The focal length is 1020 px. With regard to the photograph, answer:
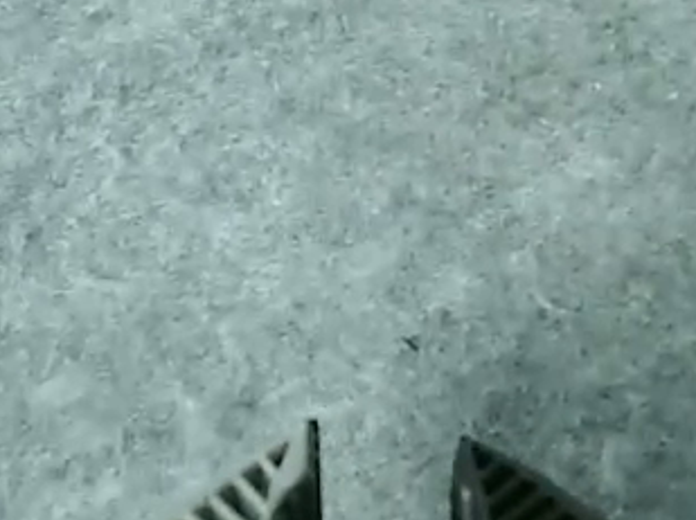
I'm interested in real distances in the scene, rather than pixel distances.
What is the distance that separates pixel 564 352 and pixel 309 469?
67mm

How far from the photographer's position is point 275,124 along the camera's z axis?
19.6 cm

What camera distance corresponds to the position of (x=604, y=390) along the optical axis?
16.5cm

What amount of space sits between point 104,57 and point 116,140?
20 millimetres

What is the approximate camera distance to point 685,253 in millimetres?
171

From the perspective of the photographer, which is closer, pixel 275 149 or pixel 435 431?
pixel 435 431

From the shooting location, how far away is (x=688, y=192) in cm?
17.5

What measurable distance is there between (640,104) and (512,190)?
1.12 inches

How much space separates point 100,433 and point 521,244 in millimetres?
80

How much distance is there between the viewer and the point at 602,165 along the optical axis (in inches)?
7.10

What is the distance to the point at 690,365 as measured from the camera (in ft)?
0.538

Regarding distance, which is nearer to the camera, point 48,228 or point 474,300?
point 474,300

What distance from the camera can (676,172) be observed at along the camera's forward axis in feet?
0.581

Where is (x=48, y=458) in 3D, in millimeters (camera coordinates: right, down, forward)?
(-52, 34, 181)

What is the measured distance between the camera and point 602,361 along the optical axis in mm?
167

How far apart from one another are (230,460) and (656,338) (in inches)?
2.92

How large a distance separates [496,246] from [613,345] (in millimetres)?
27

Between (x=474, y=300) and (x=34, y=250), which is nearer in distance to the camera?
(x=474, y=300)

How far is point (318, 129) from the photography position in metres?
0.194

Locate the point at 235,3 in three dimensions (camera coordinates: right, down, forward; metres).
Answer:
(-0.023, -0.052, 0.209)

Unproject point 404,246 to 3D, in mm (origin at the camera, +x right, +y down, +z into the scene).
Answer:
(10, -2, 182)
